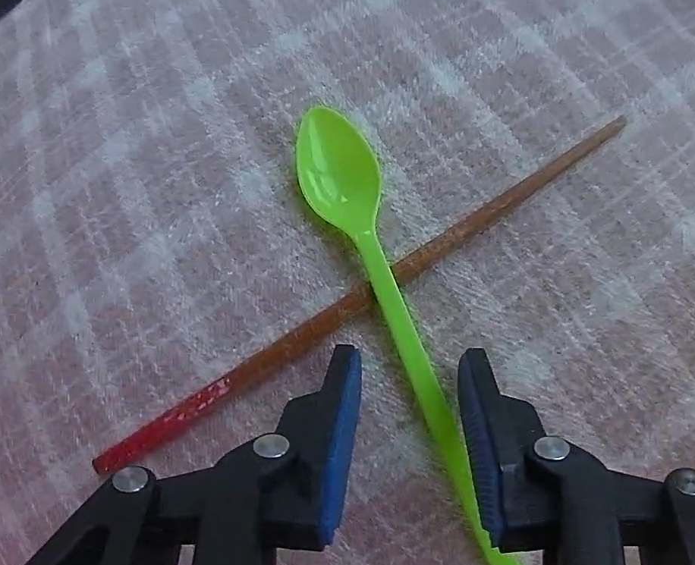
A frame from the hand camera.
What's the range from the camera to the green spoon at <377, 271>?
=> Approximately 136 millimetres
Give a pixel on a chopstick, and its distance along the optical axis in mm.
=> <476, 225>, 141 millimetres
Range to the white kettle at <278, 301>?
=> Not in view
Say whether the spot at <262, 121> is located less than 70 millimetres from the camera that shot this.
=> No
